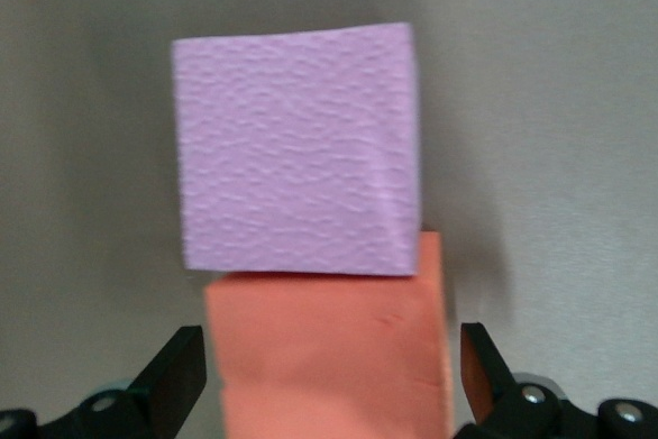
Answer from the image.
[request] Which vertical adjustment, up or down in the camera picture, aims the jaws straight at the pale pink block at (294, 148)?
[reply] up
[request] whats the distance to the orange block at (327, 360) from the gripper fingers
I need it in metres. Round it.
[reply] 0.05 m
